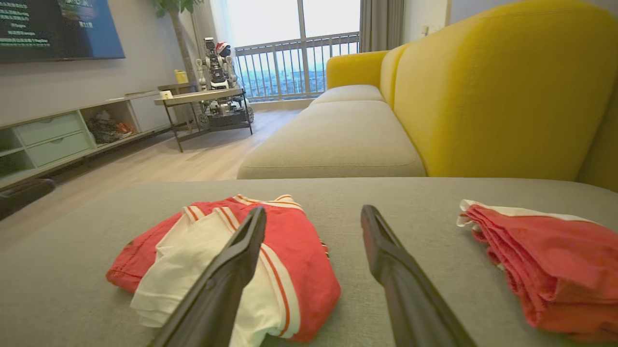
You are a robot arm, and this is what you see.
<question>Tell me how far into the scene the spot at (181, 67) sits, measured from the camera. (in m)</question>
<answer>Maybe 3.31 m.</answer>
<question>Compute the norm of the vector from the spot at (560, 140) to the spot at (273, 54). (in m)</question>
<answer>Close to 4.11 m.</answer>
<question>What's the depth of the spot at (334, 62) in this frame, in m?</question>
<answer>2.70 m, roughly.</answer>
